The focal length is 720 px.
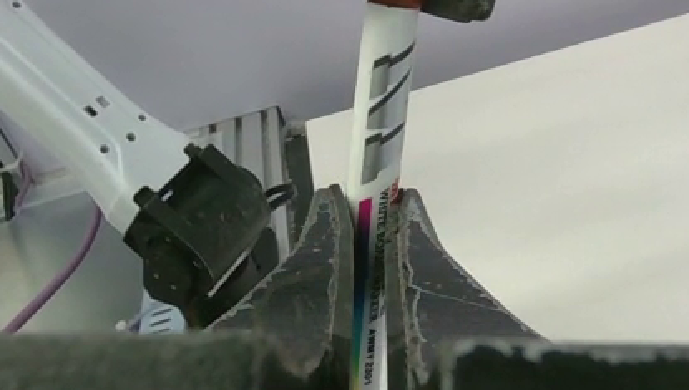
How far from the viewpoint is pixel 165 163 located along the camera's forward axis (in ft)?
1.531

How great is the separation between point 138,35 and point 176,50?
0.041m

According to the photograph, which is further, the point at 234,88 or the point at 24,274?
the point at 234,88

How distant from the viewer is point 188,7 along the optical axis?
0.729 m

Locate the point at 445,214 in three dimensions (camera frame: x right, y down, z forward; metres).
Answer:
(0.086, 0.016, 0.605)

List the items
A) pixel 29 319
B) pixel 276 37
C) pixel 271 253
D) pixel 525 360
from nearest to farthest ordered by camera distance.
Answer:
pixel 525 360 < pixel 271 253 < pixel 29 319 < pixel 276 37

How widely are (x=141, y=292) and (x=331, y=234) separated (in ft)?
1.799

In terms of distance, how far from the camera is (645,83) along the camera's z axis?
66.9 cm

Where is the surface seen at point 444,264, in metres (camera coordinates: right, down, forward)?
(0.014, 0.009, 0.101)

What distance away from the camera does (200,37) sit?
75.1 centimetres

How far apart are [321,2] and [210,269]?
0.381 m

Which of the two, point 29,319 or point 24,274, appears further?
point 24,274

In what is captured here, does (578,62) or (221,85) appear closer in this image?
(578,62)

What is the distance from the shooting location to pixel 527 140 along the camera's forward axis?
2.130ft

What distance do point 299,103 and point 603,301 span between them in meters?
0.430

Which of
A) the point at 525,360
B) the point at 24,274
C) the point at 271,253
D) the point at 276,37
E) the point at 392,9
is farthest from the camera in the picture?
the point at 276,37

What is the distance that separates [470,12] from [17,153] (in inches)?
30.47

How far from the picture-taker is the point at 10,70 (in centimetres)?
44.6

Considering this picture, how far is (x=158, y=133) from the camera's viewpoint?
1.555ft

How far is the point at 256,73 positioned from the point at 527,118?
0.299 meters

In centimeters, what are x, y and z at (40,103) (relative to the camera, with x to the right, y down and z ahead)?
(-18.8, -5.7, 45.0)

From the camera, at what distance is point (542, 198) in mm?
587

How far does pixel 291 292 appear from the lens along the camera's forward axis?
91 millimetres
